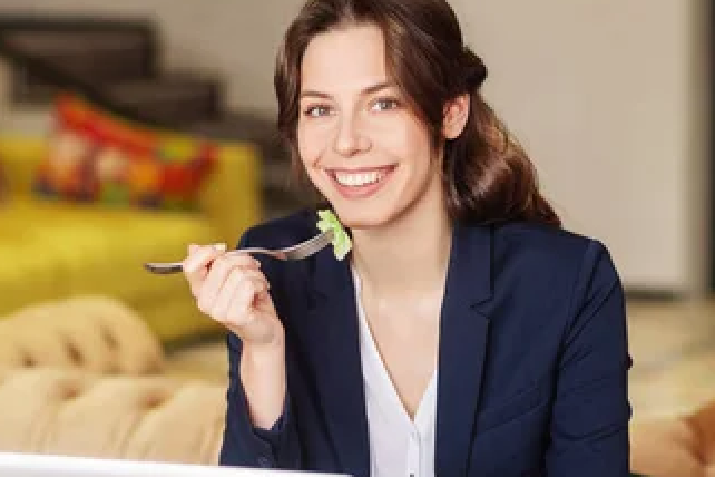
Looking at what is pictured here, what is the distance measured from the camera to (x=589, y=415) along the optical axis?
2.23m

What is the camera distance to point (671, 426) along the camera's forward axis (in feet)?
10.3

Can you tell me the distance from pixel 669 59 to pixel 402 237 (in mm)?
6439

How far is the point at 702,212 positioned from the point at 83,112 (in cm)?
260

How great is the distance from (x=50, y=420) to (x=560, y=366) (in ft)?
3.56

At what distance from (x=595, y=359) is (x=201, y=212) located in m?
5.59

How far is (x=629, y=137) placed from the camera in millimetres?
8726

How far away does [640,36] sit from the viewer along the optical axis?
28.4 feet

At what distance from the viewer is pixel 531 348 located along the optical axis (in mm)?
2263

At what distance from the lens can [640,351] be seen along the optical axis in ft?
24.6

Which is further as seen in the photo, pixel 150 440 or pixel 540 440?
pixel 150 440

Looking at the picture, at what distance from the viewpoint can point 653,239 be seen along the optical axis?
8.75 m

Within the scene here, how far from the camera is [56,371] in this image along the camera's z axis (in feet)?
11.0

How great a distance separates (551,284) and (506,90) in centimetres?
662

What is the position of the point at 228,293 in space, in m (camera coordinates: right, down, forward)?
(-0.12, 0.05, 2.08)

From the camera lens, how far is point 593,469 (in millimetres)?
2206

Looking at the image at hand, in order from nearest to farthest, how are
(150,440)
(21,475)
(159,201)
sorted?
(21,475), (150,440), (159,201)

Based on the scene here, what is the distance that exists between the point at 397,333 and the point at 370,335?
28 millimetres

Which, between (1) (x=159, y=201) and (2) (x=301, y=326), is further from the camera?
(1) (x=159, y=201)

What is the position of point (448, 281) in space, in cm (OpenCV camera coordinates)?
(10, 5, 230)

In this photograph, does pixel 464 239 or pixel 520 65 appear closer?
pixel 464 239

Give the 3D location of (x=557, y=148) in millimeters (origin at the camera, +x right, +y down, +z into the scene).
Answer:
(801, -360, 8849)

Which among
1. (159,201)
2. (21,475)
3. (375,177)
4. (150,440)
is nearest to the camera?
(21,475)
